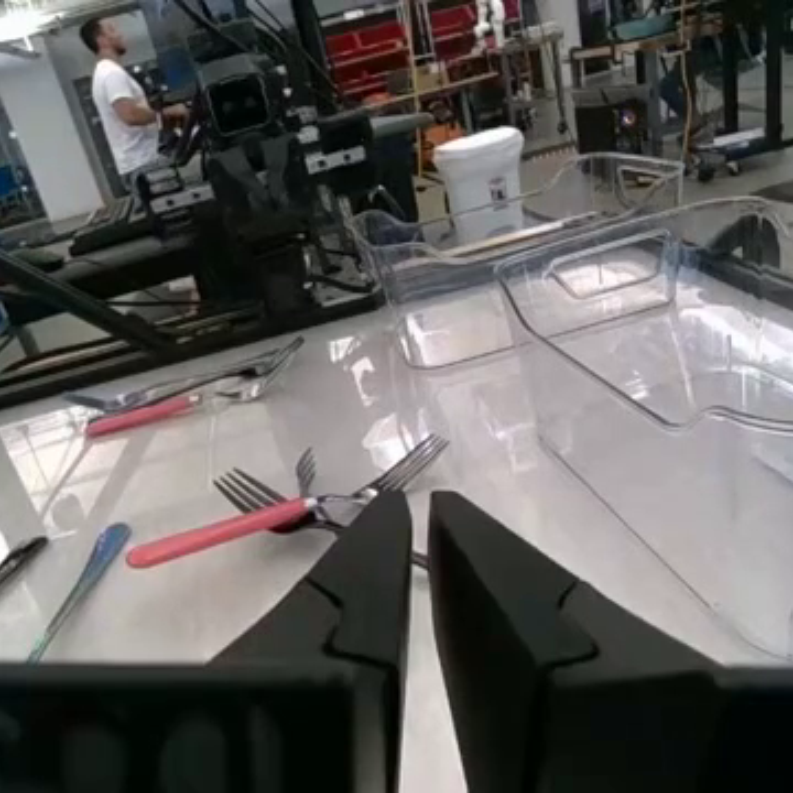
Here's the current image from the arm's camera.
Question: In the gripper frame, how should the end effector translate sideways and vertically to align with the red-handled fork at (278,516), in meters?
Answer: It's 0.052 meters to the left and 0.143 meters down in the gripper's frame.

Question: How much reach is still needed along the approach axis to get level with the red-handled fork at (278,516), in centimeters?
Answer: Approx. 25.2 centimeters.

